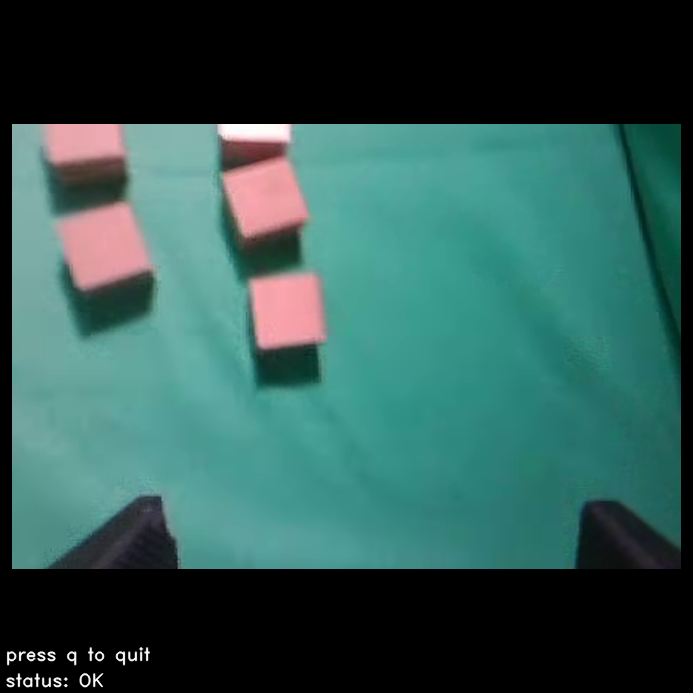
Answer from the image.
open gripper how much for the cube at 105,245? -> About 33 mm.
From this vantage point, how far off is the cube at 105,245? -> About 301 mm.
